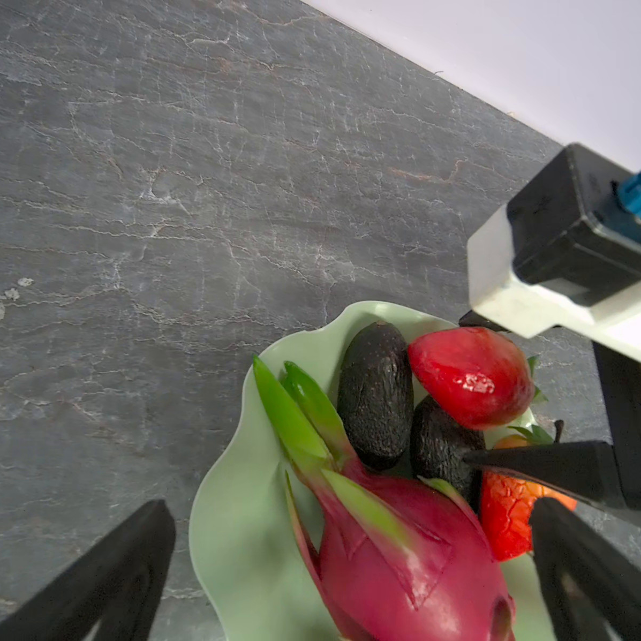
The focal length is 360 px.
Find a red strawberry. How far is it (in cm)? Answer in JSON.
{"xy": [471, 367], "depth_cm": 19.4}
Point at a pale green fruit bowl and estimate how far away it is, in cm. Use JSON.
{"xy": [249, 567], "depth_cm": 16.3}
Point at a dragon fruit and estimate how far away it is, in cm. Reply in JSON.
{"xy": [403, 565], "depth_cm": 15.7}
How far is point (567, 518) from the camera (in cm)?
8.1
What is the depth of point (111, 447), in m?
0.21
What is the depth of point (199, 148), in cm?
30.1
